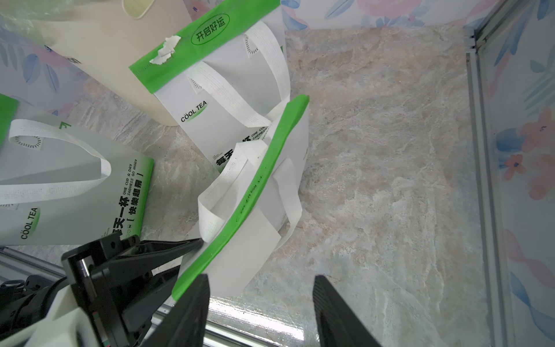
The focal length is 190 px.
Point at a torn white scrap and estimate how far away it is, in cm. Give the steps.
Location: (164, 52)
Edge pixels: (156, 64), (176, 35)
Apparent size = sqrt((176 - 156)^2 + (64 - 35)^2) = 35 px
True size ≈ 3.6 cm
Distance from the camera = focal length * true size / apparent size = 190 * 3.6 / 35 = 19.5 cm
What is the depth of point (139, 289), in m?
0.188
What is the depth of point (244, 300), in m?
0.385
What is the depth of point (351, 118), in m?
0.454
